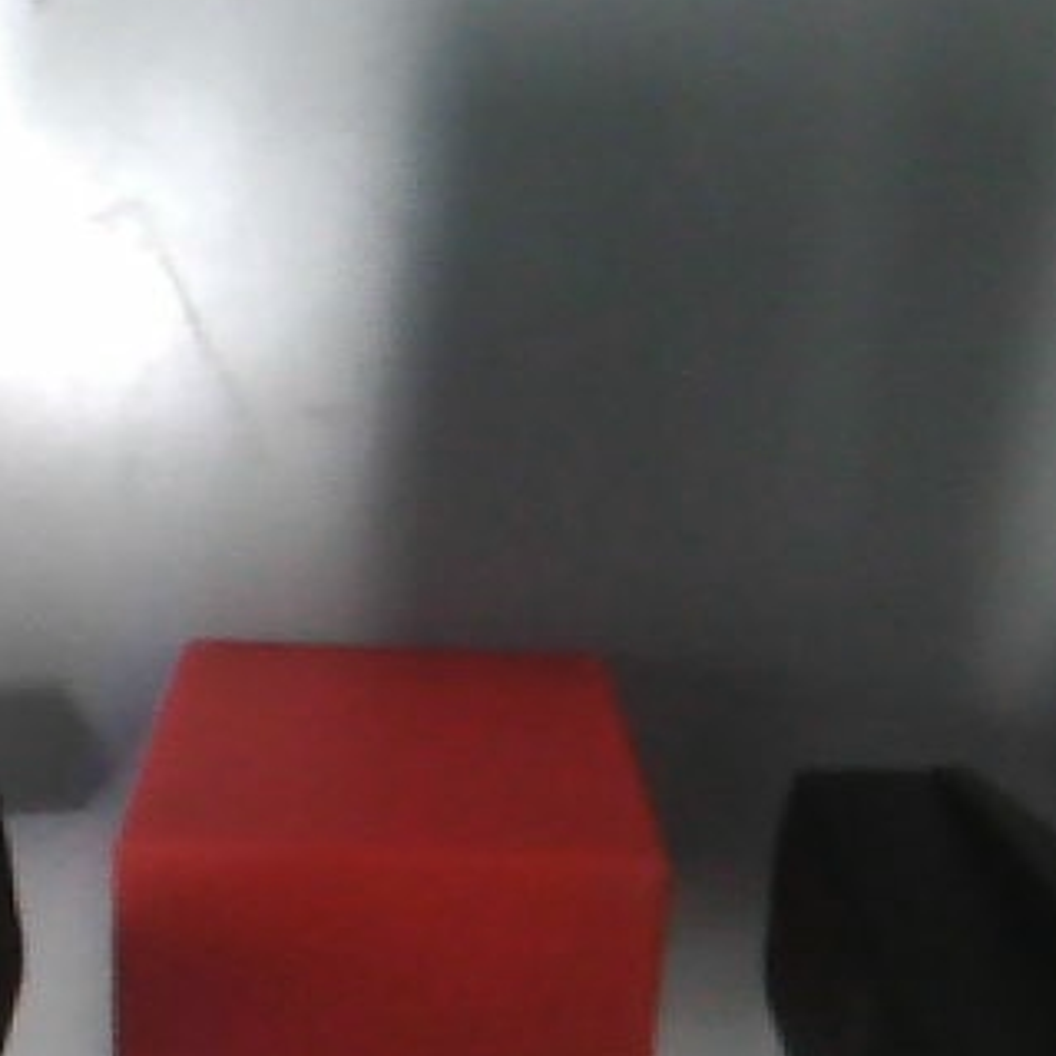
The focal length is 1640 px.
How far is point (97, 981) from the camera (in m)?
0.152
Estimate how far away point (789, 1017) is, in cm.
11.3
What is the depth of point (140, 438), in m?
0.145
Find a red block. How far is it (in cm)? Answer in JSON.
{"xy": [388, 865], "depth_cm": 10.7}
